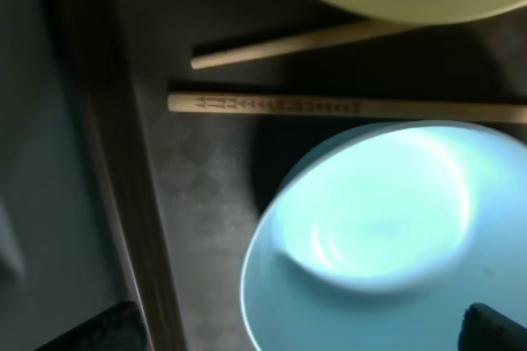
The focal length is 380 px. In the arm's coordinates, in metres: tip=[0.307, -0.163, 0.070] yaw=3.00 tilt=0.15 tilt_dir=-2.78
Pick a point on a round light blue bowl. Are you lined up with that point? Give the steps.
Round light blue bowl: at (358, 345)
Going straight down, the gripper lands at: (274, 208)
Gap right in the image ≈ 0.035 m
Gap up in the image ≈ -0.060 m
Image right, in the arm's axes = (cos(yaw), sin(yaw)) = (cos(3.00), sin(3.00)) = (-0.990, 0.141)
Image up, in the arm's axes = (-sin(yaw), cos(yaw)) = (-0.141, -0.990)
Move = gap right · image right + gap up · image up = 0.035 · (-0.990, 0.141) + (-0.060) · (-0.141, -0.990) = (-0.026, 0.064) m
New position = tip + move = (0.307, -0.163) + (-0.026, 0.064) = (0.281, -0.099) m
Length of the move = √((-0.026)² + 0.064²) = 0.069 m
Lined up (within 0.02 m)? 0.069 ≥ 0.02, so no
